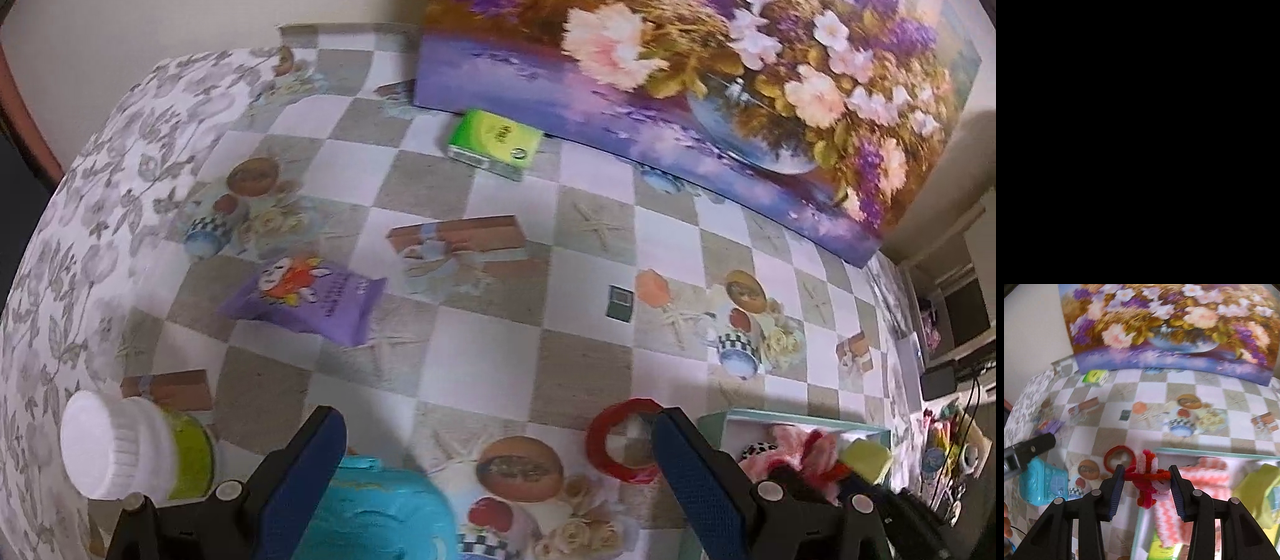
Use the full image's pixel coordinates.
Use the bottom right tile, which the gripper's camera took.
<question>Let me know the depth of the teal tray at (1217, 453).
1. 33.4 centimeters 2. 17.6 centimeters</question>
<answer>2</answer>
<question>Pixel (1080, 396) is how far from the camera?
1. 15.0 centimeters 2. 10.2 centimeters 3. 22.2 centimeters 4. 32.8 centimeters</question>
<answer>4</answer>
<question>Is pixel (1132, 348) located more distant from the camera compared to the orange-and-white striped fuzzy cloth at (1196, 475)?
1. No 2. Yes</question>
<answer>2</answer>
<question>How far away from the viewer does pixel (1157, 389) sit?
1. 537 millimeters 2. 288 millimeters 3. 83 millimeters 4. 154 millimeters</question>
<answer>2</answer>
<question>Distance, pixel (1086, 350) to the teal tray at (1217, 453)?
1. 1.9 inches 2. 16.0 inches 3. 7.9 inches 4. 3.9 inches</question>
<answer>2</answer>
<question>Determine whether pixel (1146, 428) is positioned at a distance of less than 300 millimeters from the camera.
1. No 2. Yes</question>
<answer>2</answer>
